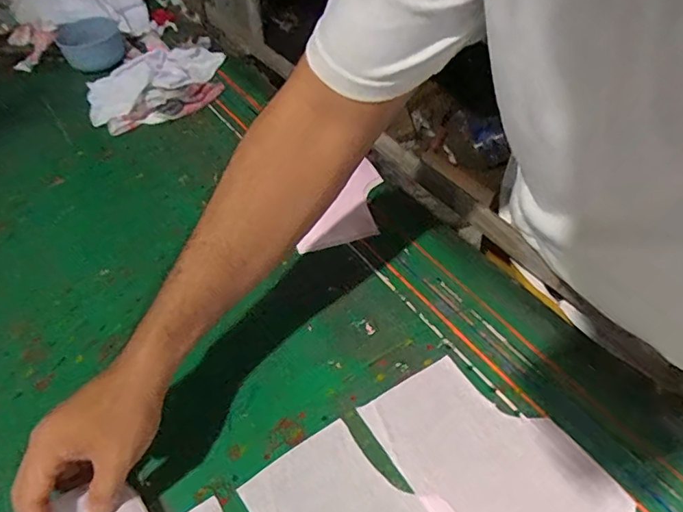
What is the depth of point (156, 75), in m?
0.84
